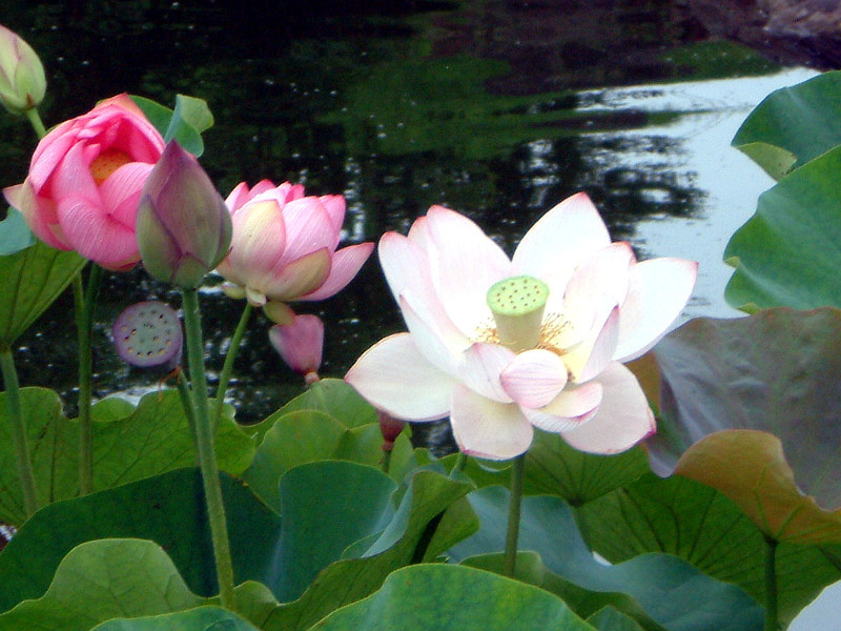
| farther item, the lotus seed pod at (148, 336) vs the green-tipped bud at (181, 220) | lotus seed pod |
| the pink lotus flower at (518, 339) depth estimate (centimetres) | 115 |
| the green stem at (206, 446) compared to point (263, 260), nearer | green stem at (206, 446) |
| point (792, 211) distance from viewpoint (centimetres) | 164 |
| distance from camera to point (762, 235) (centimetres) | 166 |
| camera-to-point (23, 67) distance (centimetres) | 149 |
